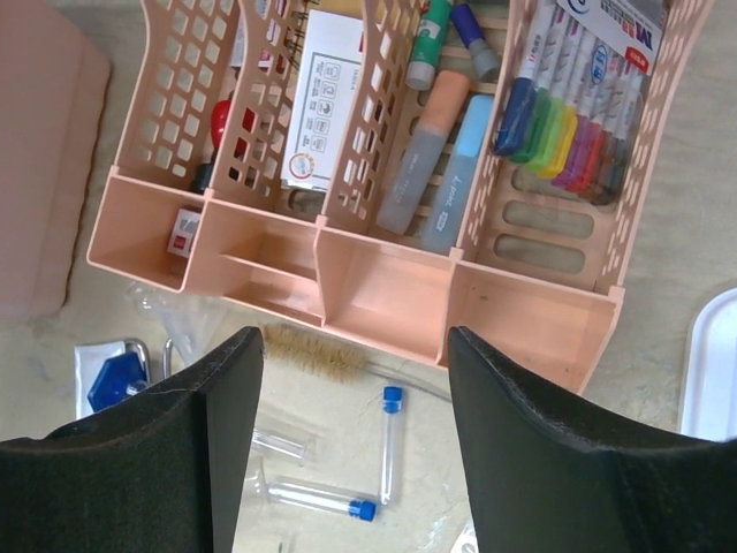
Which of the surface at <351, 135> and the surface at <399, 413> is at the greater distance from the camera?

surface at <399, 413>

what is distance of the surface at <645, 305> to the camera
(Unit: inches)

12.4

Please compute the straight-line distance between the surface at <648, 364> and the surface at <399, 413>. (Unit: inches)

6.5

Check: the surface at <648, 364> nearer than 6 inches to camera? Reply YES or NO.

NO

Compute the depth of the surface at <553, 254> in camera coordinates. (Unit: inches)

13.1

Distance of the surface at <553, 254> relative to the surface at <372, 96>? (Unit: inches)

6.1

